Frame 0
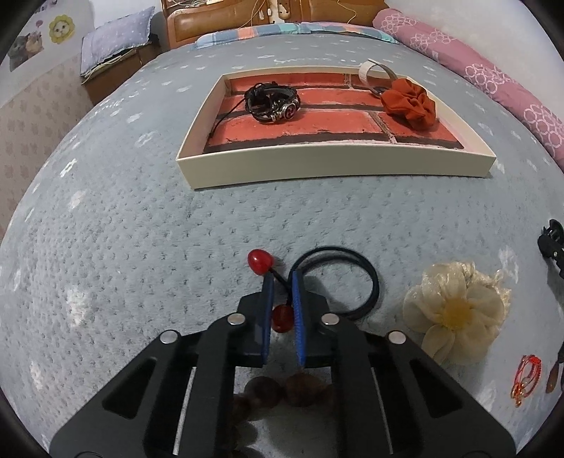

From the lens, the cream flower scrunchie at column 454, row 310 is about 8.7 cm away.
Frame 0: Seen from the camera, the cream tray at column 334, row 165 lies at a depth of 16.3 cm.
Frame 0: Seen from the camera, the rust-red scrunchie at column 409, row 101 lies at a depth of 19.8 cm.
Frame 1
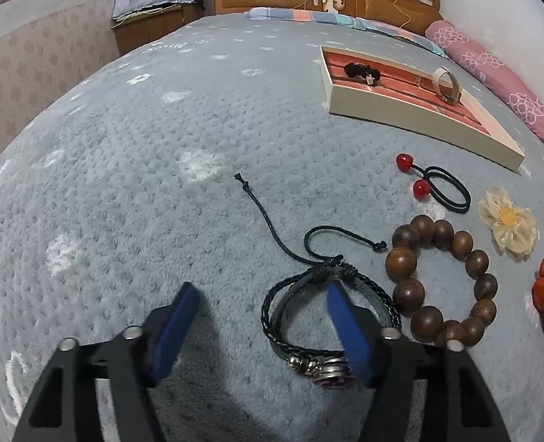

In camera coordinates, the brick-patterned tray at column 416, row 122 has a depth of 22.2 cm.
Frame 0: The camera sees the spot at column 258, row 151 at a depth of 14.8 cm.
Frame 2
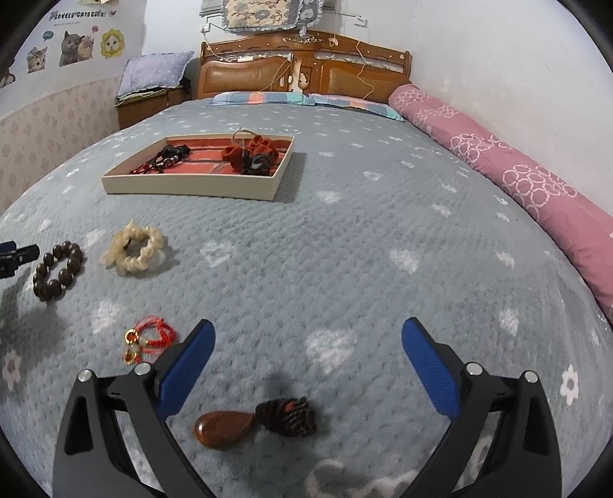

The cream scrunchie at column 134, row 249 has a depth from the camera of 21.0 cm.
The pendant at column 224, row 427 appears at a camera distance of 10.0 cm.
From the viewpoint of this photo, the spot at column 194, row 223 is 25.9 cm away.
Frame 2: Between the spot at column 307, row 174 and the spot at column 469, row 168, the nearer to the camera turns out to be the spot at column 307, row 174.
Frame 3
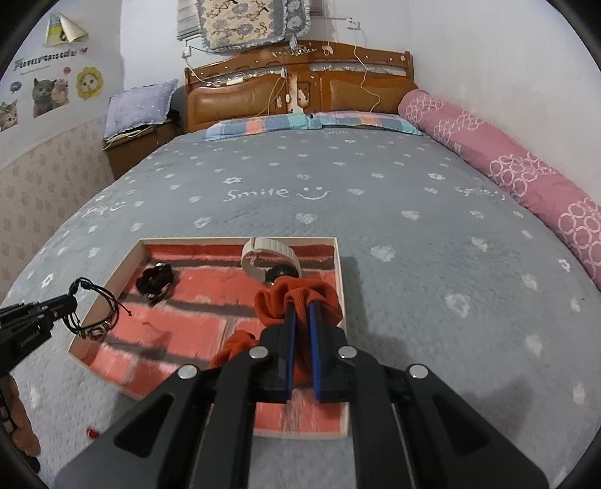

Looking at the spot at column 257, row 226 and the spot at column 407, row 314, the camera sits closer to the spot at column 407, row 314.
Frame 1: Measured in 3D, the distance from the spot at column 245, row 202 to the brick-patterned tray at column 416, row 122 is 21.9 cm.
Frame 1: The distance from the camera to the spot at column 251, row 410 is 8.0 cm.
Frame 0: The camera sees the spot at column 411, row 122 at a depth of 20.8 cm.
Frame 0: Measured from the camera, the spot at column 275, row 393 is 8.2 cm away.
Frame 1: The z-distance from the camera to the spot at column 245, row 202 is 15.5 cm.
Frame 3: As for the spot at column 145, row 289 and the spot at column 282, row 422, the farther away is the spot at column 145, row 289.
